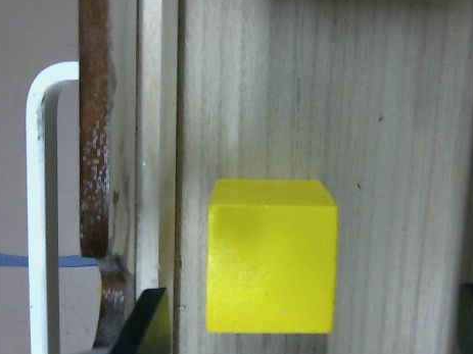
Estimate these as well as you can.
(1) I need to know whether the white handle is less than 20 cm from the hand's fingertips. Answer yes or no.
Solution: yes
(2) Does reaching the block mean moving the hand left or right?
Solution: My answer: left.
(3) How far is the block from the tool's pointing line, up or down, in the wrist camera image, in cm?
Solution: Estimate: 1.9 cm up.
